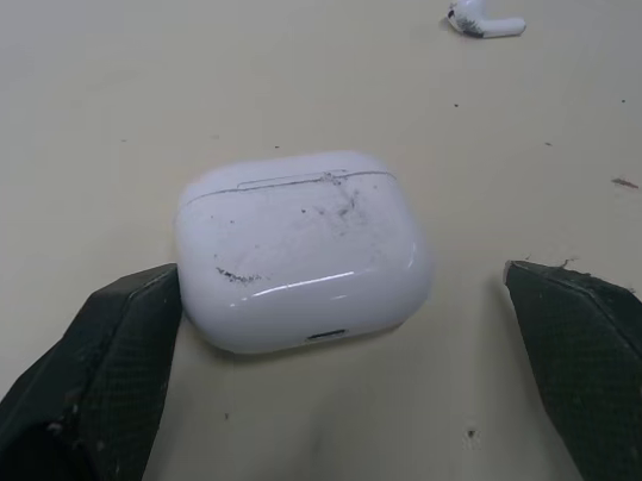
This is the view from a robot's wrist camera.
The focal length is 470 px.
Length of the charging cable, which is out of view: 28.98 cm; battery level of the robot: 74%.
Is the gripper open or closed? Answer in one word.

Open

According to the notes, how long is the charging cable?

The charging cable is 28.98 cm long.

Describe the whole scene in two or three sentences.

A glossy white earbud case with dark smudges sits on a pale, speckled surface. Dark, textured gripper fingers reach in from the lower left and the right. A single white earbud lies farther back near the top of the view.

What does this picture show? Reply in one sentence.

A scuffed white earbud case lies between two dark gripper fingers on a pale surface, with a white earbud near the top edge.

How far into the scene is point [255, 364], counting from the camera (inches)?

3.8

